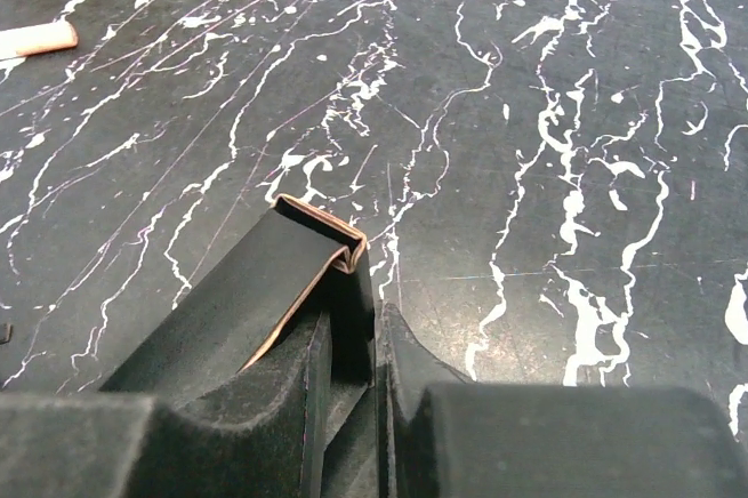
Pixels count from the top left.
Q: lateral offset of the white stick at (18, 42) from the end effector's fingertips. Answer: 18.2 cm left
How far back from the lens is the white stick at (18, 42)? Answer: 26.2 cm
